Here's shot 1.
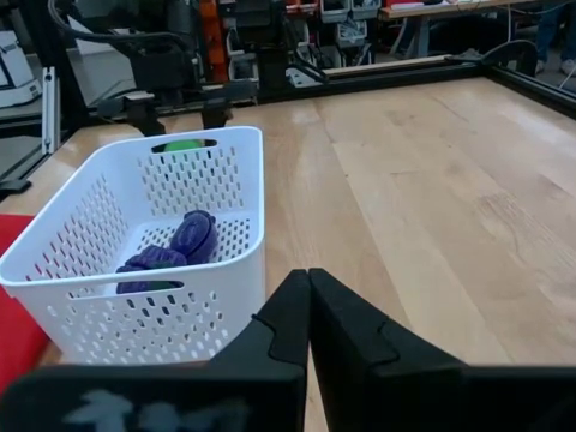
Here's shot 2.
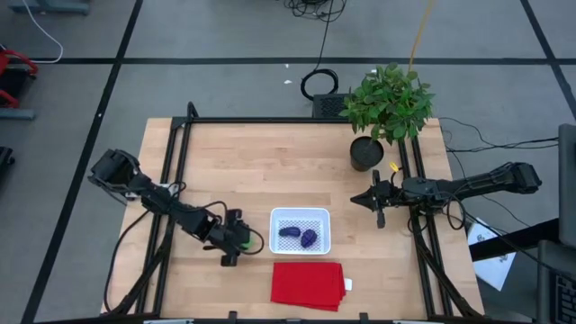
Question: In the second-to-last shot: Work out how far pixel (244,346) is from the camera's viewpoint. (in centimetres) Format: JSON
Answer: {"value_cm": 6.3}

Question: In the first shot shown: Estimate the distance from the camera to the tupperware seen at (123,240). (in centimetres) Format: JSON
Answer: {"value_cm": 33.7}

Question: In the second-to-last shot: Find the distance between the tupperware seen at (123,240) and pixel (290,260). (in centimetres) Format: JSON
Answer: {"value_cm": 14.9}

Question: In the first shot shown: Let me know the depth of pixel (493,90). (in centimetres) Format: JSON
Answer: {"value_cm": 59.0}

